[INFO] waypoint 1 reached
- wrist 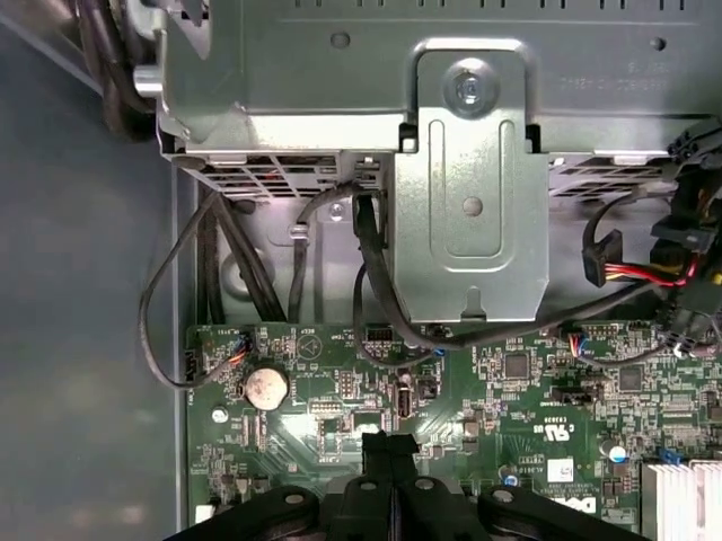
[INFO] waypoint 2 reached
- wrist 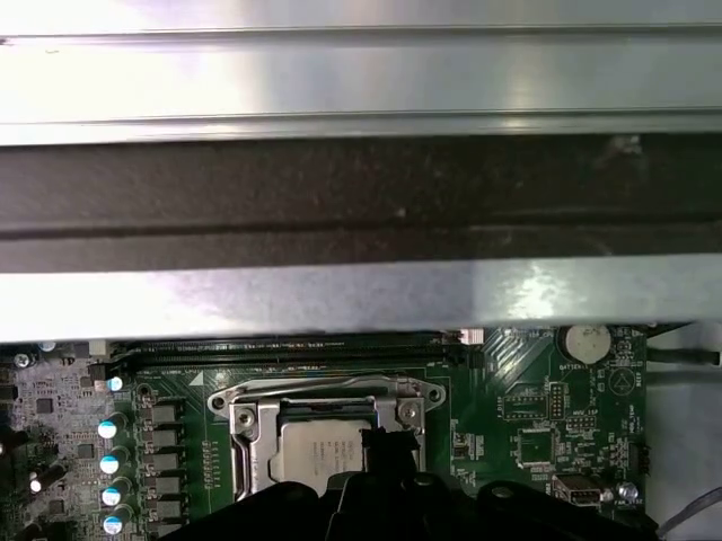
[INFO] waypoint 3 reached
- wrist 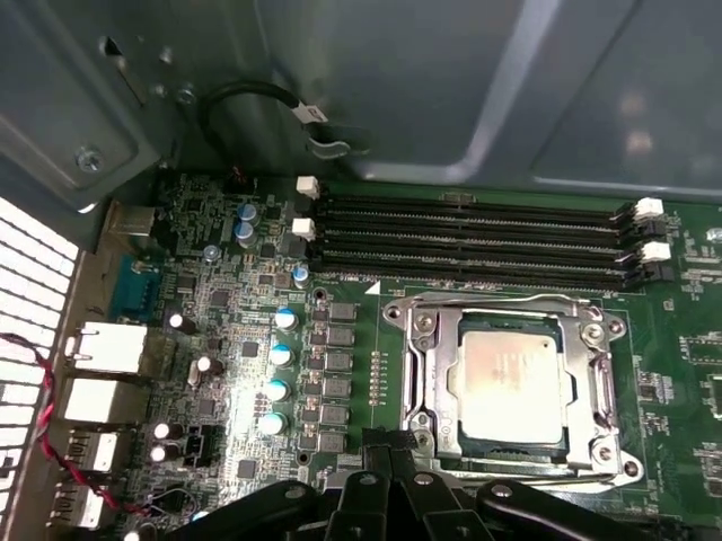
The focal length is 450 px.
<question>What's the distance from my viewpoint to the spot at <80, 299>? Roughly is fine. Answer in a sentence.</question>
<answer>Relative to the camera, the spot at <80, 299> sits at a depth of 16 centimeters.</answer>
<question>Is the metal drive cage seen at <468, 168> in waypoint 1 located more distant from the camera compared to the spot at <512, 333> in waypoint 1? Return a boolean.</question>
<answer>False</answer>
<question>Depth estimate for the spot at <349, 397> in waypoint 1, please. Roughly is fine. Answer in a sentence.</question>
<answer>Seen from the camera, the spot at <349, 397> in waypoint 1 lies at a depth of 22 centimeters.</answer>
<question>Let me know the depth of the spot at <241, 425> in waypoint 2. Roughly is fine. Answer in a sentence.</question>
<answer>Along the camera's viewing axis, the spot at <241, 425> in waypoint 2 is 19 centimeters out.</answer>
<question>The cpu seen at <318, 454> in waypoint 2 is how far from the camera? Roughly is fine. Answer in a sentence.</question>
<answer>Looking through the camera, the cpu seen at <318, 454> in waypoint 2 is about 19 centimeters away.</answer>
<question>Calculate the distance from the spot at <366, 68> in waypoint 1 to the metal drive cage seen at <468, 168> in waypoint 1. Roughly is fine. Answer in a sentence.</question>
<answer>The metal drive cage seen at <468, 168> in waypoint 1 lies at a distance from the spot at <366, 68> in waypoint 1 of about 4 centimeters.</answer>
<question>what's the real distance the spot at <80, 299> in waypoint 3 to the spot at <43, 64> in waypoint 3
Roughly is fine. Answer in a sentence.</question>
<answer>The vector from the spot at <80, 299> in waypoint 3 to the spot at <43, 64> in waypoint 3 has a length of 8 centimeters.</answer>
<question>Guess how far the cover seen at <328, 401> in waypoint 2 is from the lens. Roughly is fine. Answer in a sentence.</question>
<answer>The camera depth at the cover seen at <328, 401> in waypoint 2 is 19 centimeters.</answer>
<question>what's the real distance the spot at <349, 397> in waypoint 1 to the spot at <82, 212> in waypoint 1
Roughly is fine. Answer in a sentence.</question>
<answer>The estimated distance from the spot at <82, 212> in waypoint 1 to the spot at <349, 397> in waypoint 1 is 14 centimeters.</answer>
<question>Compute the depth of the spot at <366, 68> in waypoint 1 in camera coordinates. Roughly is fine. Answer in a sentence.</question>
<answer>From where the picture was taken, the spot at <366, 68> in waypoint 1 is about 14 centimeters away.</answer>
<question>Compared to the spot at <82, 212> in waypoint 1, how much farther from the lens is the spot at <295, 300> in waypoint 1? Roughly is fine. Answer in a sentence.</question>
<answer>The range offset of the spot at <295, 300> in waypoint 1 beyond the spot at <82, 212> in waypoint 1 is 9 centimeters.</answer>
